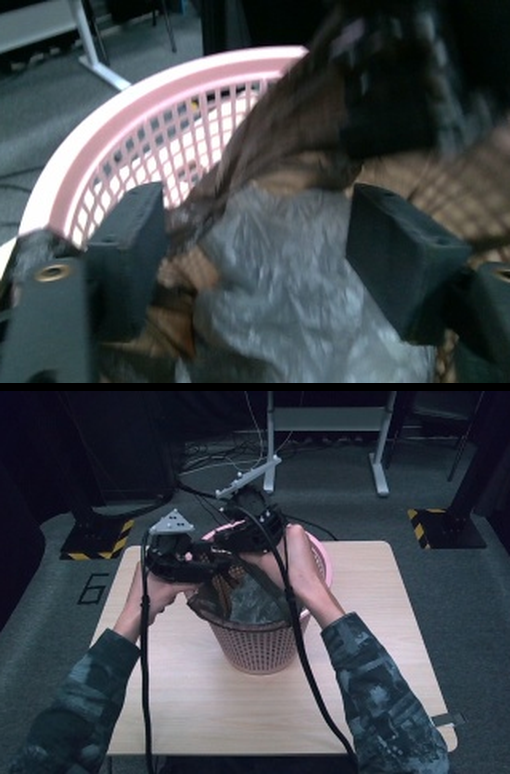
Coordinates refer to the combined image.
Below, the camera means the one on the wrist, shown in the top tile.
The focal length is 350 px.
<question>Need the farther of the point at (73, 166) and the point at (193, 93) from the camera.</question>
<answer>the point at (193, 93)</answer>
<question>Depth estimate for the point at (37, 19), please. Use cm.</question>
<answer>175 centimeters</answer>
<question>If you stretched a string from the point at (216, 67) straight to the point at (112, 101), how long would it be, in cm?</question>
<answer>7 centimeters</answer>
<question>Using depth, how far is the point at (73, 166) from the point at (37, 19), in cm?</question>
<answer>211 centimeters</answer>
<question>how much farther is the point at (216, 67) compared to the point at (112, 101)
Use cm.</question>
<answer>3 centimeters</answer>
